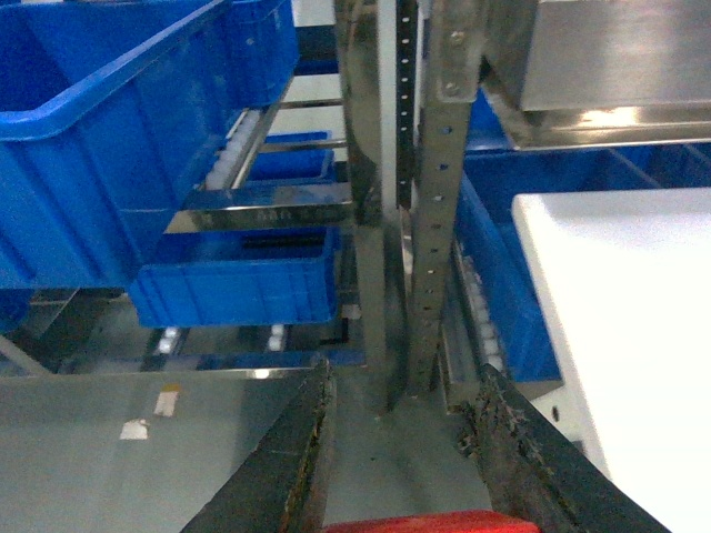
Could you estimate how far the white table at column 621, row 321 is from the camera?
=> 34.5 cm
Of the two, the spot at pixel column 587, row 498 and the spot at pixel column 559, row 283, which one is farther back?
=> the spot at pixel column 559, row 283
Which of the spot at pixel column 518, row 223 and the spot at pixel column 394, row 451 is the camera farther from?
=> the spot at pixel column 394, row 451
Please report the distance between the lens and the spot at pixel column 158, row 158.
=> 46.7 cm
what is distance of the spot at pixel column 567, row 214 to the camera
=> 42.0 cm
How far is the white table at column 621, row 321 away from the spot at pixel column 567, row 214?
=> 12.0 cm
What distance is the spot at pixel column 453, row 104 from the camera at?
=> 47.4 cm
